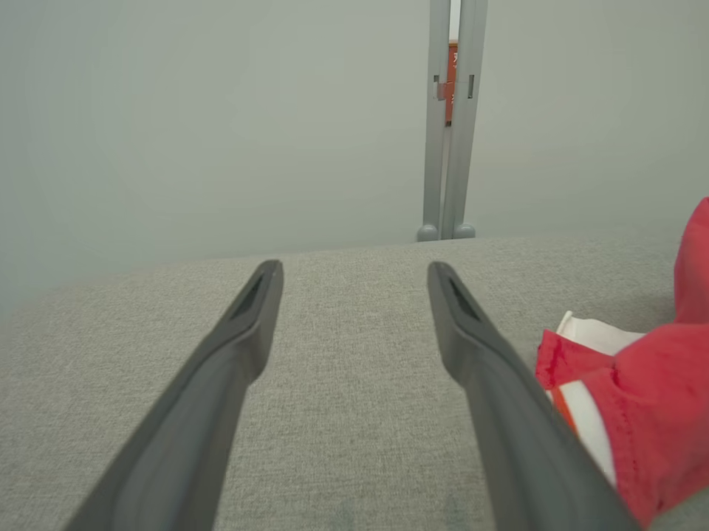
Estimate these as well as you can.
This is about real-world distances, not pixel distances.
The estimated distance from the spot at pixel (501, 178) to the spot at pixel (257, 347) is 656 millimetres.
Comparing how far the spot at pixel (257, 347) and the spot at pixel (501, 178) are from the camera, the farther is the spot at pixel (501, 178).
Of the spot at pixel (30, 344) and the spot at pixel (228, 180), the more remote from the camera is the spot at pixel (228, 180).
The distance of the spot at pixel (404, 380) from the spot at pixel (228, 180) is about 522 millimetres.
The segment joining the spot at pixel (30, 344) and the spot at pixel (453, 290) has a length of 346 millimetres.
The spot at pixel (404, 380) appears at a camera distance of 218 millimetres.
